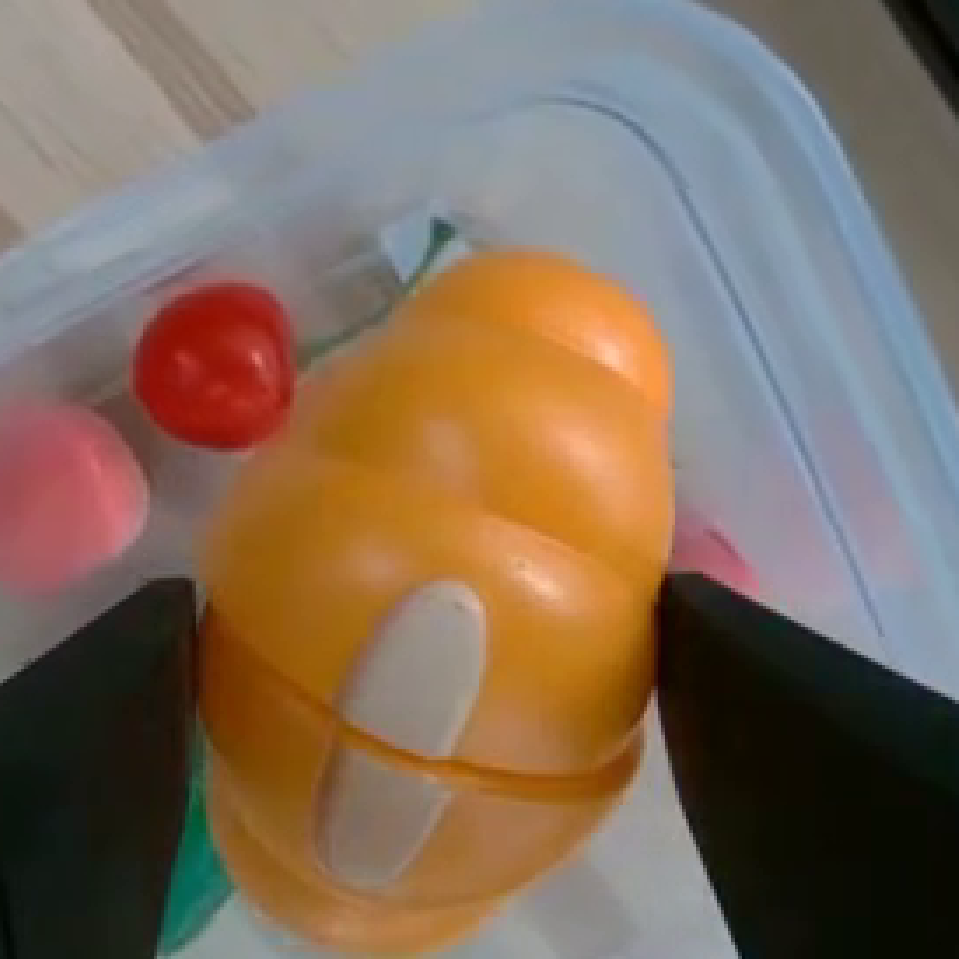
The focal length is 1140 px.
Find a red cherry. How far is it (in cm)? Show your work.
Location: (215, 358)
Edge pixels: (215, 285), (215, 446)
Size in the image = 446 - 285 = 161 px
True size: about 2.5 cm
Depth = focal length * true size / size in the image = 1140 * 2.5 / 161 = 17.7 cm
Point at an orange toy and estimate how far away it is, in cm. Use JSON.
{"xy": [439, 530], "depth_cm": 9.0}
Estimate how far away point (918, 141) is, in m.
0.179
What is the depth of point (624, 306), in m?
0.102
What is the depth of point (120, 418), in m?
0.195
